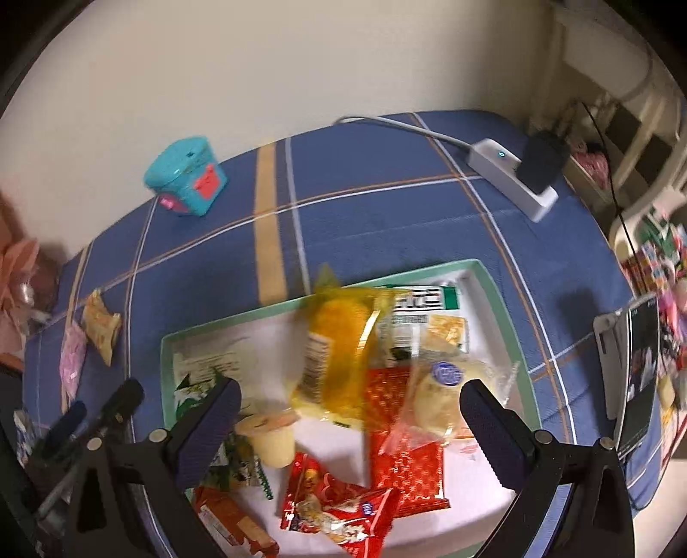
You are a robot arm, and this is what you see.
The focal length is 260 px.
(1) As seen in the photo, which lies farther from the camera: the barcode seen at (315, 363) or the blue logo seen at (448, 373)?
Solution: The barcode, by depth.
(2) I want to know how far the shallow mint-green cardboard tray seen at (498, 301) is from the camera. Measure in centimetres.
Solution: Depth: 18.3 cm.
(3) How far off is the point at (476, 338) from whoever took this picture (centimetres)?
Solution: That's 20.0 cm.
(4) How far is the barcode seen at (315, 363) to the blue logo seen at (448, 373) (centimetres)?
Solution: Estimated: 7.8 cm.
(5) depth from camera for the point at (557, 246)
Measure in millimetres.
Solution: It's roughly 224 mm from the lens.
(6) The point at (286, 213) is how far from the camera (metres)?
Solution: Roughly 0.266 m.
